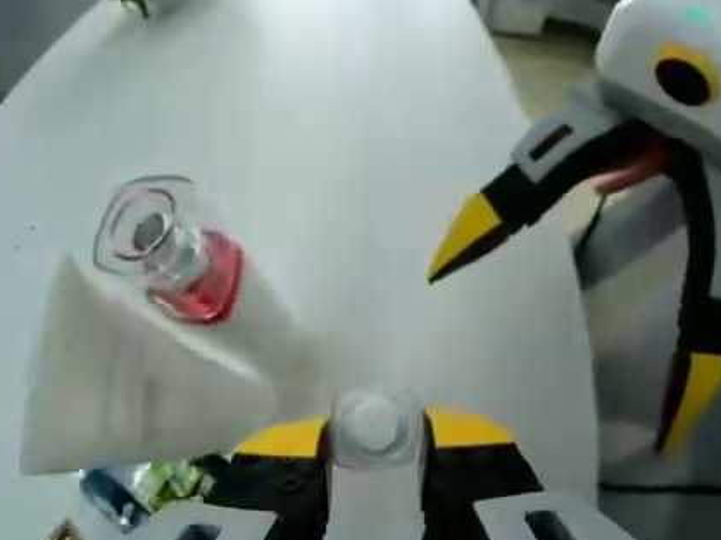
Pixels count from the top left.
Query: Find the depth of the surface at x=64, y=97.
[a] 2.194 m
[b] 4.737 m
[c] 0.471 m
[d] 1.016 m
Result: [c]
Query: Is the surface at x=223, y=21 or the surface at x=197, y=383 the nearer one?
[a] the surface at x=197, y=383
[b] the surface at x=223, y=21
Result: [a]
Query: Estimate the camera's range to the surface at x=551, y=0.
[a] 0.628 m
[b] 1.476 m
[c] 0.962 m
[d] 2.263 m
Result: [b]
